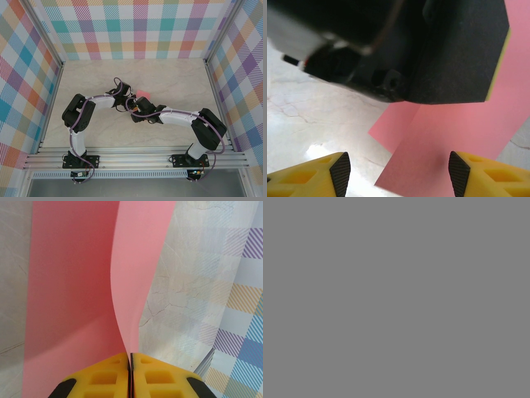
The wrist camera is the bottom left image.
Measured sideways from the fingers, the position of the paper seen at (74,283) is 1.3 inches left.
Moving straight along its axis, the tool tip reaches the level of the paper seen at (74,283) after 0.8 inches.
